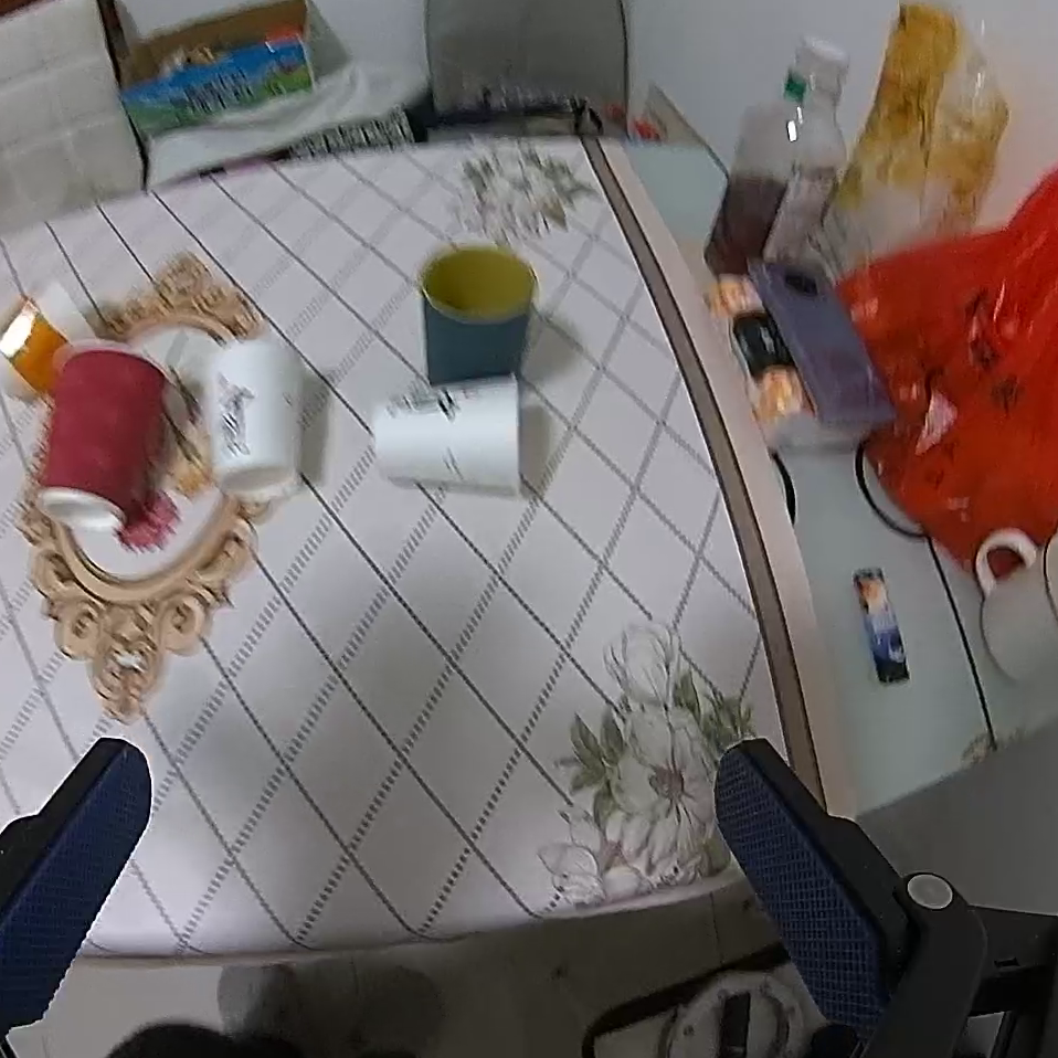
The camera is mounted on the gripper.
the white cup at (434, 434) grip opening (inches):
2.4
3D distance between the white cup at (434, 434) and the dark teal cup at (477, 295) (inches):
4.1
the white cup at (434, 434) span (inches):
3.6
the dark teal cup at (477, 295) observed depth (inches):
16.9
